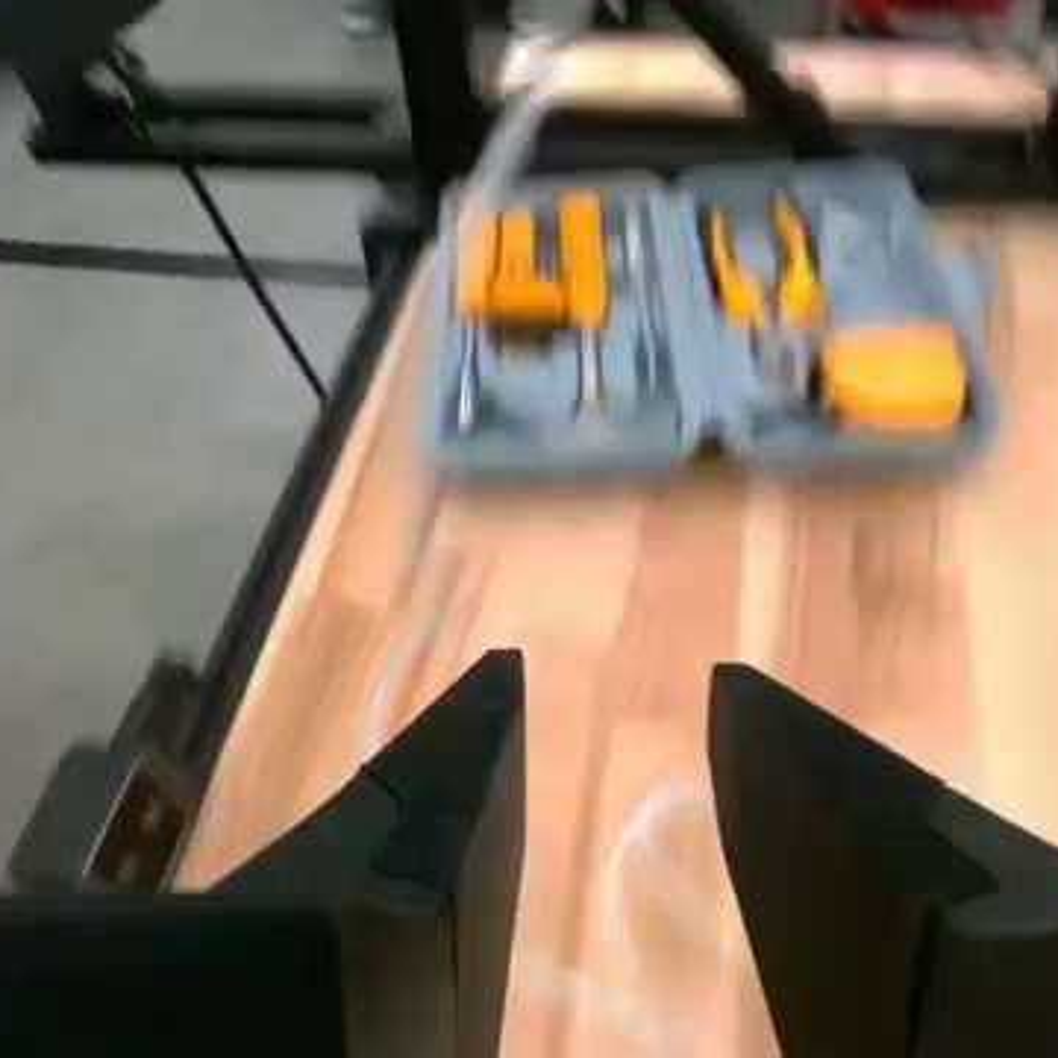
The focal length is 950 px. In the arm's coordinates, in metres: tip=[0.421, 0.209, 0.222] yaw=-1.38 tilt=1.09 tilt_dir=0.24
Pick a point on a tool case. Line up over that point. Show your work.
Tool case: pixel (786, 304)
Going straight down, the gripper lands: below the picture
Error right in the picture ≈ 0.092 m
Error up in the picture ≈ 0.323 m
Picture right, in the arm's axes = (cos(yaw), sin(yaw)) = (cos(-1.38), sin(-1.38)) = (0.190, -0.982)
Picture up, in the arm's axes = (-sin(yaw), cos(yaw)) = (0.982, 0.190)
Move = error right · picture right + error up · picture up = 0.092 · (0.190, -0.982) + 0.323 · (0.982, 0.190) = (0.335, -0.029) m
Target = tip + move = (0.421, 0.209) + (0.335, -0.029) = (0.756, 0.180) m
Distance to move = √(0.335² + (-0.029)²) = 0.336 m
Lined up before moving (within 0.02 m)? 0.336 ≥ 0.02, so no
